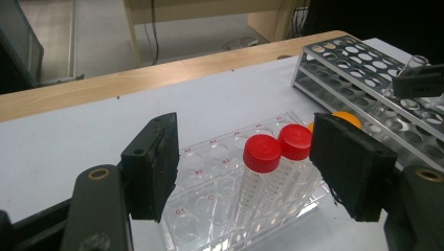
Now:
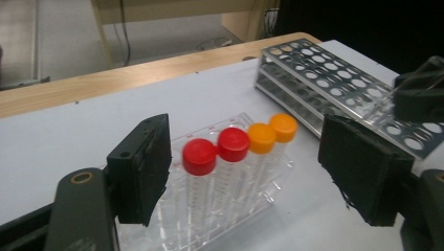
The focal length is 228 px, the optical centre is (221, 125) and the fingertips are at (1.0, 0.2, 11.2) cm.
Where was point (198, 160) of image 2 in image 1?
[263, 156]
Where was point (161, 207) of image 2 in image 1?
[217, 203]
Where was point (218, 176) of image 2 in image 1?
[274, 174]
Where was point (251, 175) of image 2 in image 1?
[305, 175]
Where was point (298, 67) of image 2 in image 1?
[341, 66]
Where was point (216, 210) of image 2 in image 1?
[264, 211]
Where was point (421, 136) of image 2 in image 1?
out of view
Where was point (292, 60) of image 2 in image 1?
[336, 58]
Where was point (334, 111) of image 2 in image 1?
[382, 112]
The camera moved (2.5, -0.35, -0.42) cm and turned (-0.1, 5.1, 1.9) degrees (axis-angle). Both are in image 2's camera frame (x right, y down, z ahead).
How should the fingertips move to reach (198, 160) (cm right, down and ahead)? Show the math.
In image 1: (263, 156)
Lens distortion: small
Without the rotation = (263, 156) rotated by (0.1, -5.1, -1.9) degrees = (243, 154)
Disparity in x = 243 − 198 = 45 px
Pixels from centre = 243 − 221 = 22 px
Depth = (focal length × move right − pixels from centre × move ahead) / disparity = (228 × 2.5 − 22 × (-0.42)) / 45 = (570 − (-9.24)) / 45 = 579.24 / 45 = 12.9 cm
Right of the camera = (x − centre x) × depth / focal length = (198 − 221) × 12.9 / 228 = -1.3 cm
Down from the camera = (y − centre y) × depth / focal length = (160 − 125) × 12.9 / 228 = 2.0 cm
Offset = (right, down, depth) − fingertips = (-1.3, 2.0, 12.9) − (1.0, 0.2, 11.2) = (-2.3, 1.8, 1.7) cm
Is that point where the fingertips would close? no
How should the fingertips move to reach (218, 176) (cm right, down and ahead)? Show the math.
In image 1: (274, 174)
Lens distortion: small
Without the rotation = (274, 174) rotated by (0.1, -5.1, -1.9) degrees = (255, 171)
Disparity in x = 255 − 218 = 37 px
Pixels from centre = 255 − 221 = 34 px
Depth = (focal length × move right − pixels from centre × move ahead) / disparity = (228 × 2.5 − 34 × (-0.42)) / 37 = (570 − (-14.28)) / 37 = 584.28 / 37 = 15.8 cm
Right of the camera = (x − centre x) × depth / focal length = (218 − 221) × 15.8 / 228 = -0.2 cm
Down from the camera = (y − centre y) × depth / focal length = (176 − 125) × 15.8 / 228 = 3.5 cm
Offset = (right, down, depth) − fingertips = (-0.2, 3.5, 15.8) − (1.0, 0.2, 11.2) = (-1.2, 3.3, 4.6) cm
Is that point where the fingertips would close? no
